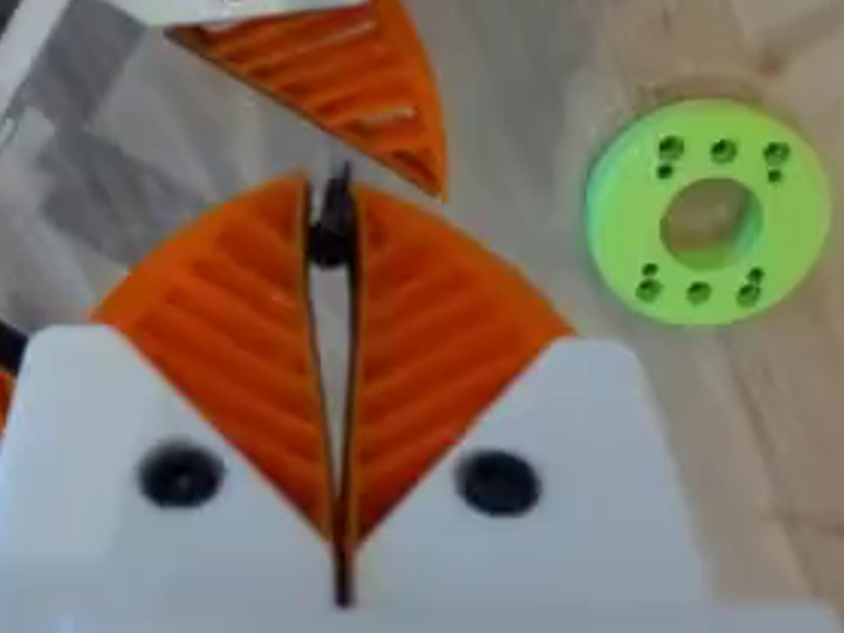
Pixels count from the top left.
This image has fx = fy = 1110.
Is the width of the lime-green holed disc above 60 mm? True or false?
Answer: true
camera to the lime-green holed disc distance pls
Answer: The distance from the camera to the lime-green holed disc is 404 mm.
